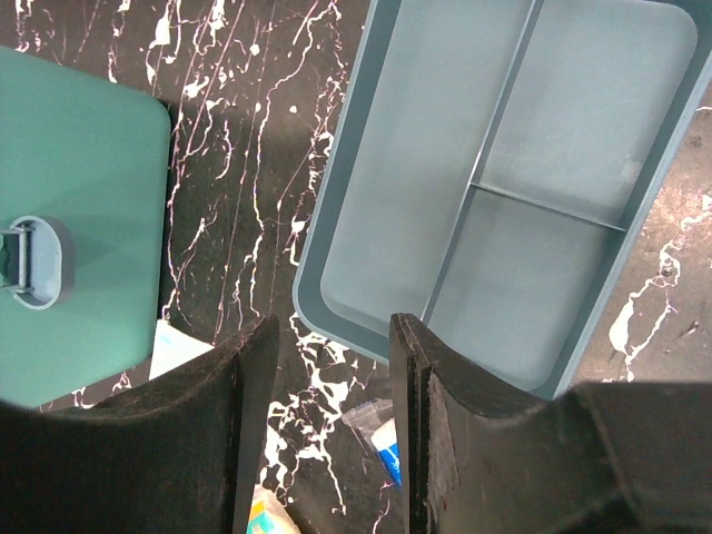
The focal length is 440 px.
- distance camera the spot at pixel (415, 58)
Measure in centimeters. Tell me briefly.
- The camera is separated from the spot at pixel (415, 58) by 24.2 centimeters.
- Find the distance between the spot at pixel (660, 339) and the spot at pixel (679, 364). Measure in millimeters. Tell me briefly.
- Going straight from the spot at pixel (660, 339) to the spot at pixel (679, 364) covers 15 millimeters.
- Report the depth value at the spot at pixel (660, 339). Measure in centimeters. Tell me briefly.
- The spot at pixel (660, 339) sits 21.7 centimeters from the camera.
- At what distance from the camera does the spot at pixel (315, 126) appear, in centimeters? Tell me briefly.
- The distance from the camera to the spot at pixel (315, 126) is 27.2 centimeters.
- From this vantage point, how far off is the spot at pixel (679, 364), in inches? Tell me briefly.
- From the lens, the spot at pixel (679, 364) is about 8.5 inches away.
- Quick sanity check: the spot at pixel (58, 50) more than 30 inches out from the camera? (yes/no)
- no
